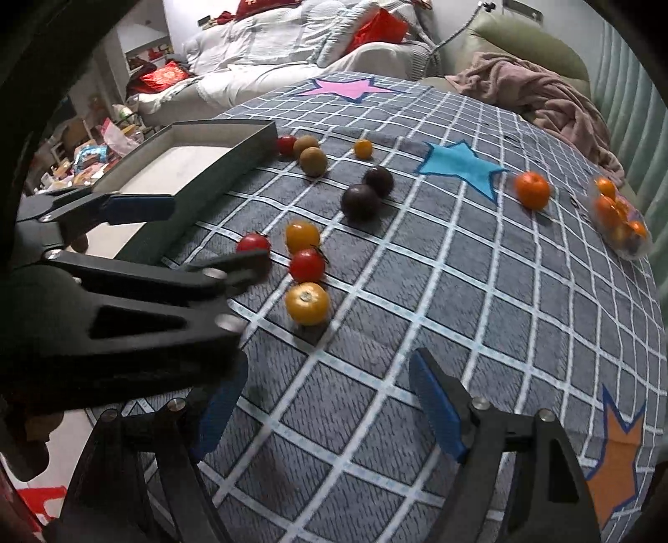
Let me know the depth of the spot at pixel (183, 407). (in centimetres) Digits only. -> 6.9
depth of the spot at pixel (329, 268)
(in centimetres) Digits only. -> 16.0
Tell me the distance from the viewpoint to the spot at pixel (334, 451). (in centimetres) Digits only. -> 10.3
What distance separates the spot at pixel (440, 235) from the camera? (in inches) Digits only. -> 6.7
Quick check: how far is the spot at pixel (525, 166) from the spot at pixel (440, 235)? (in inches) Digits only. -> 8.5
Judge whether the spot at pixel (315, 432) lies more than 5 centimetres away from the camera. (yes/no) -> yes
